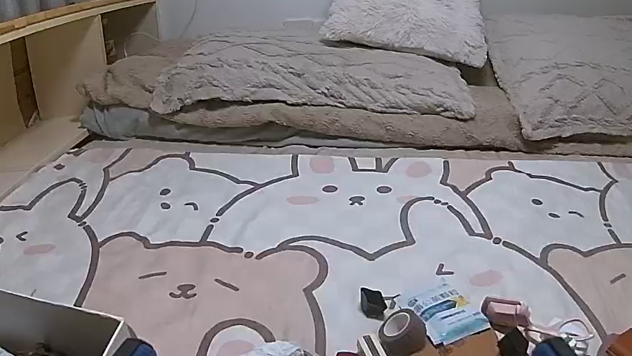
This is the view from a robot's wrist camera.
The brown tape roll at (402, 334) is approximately 4.5 cm in width.
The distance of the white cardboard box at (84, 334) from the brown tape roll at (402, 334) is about 28.2 cm.
